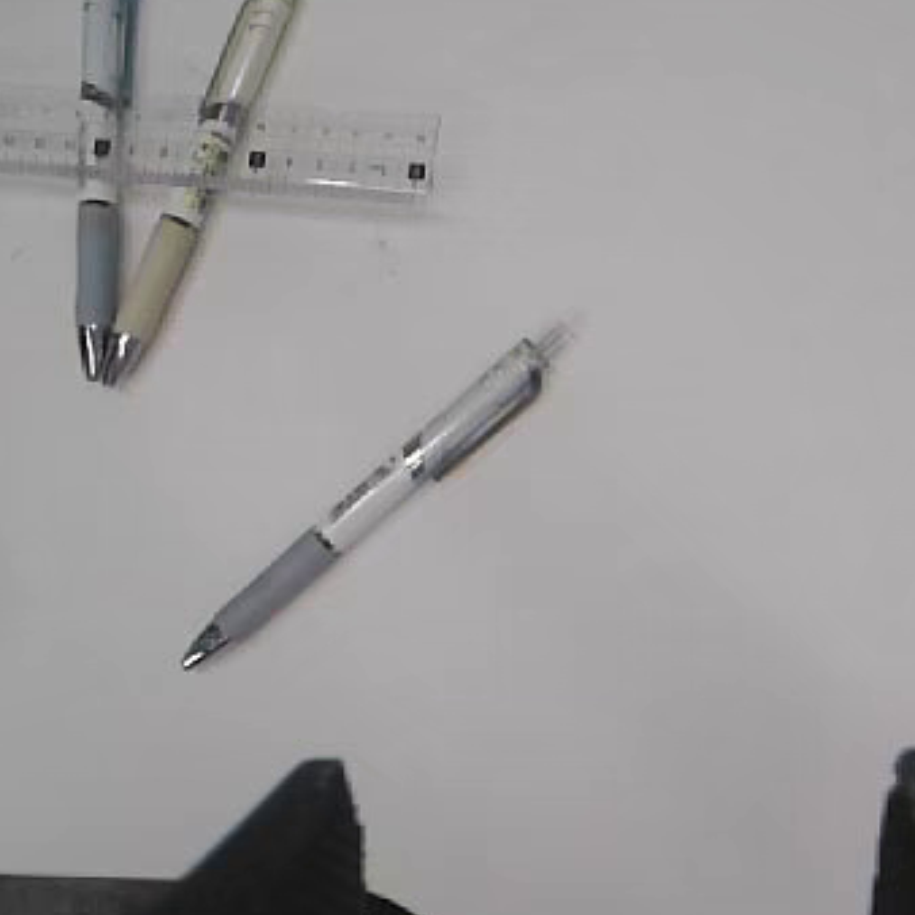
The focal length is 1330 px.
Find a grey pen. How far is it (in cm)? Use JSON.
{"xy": [512, 383], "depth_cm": 39.0}
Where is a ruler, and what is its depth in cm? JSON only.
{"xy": [12, 131], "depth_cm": 41.8}
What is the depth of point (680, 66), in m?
0.411
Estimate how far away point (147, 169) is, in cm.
41.1
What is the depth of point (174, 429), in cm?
40.8
